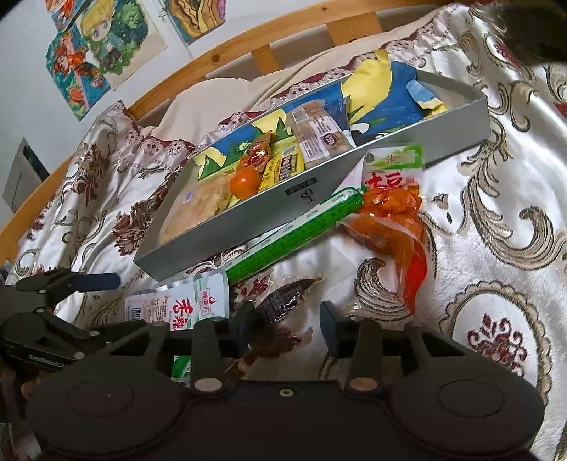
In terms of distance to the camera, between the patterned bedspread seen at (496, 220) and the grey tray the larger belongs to the grey tray.
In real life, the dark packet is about 3.6 cm long.
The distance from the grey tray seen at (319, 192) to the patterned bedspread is 12.6 cm.
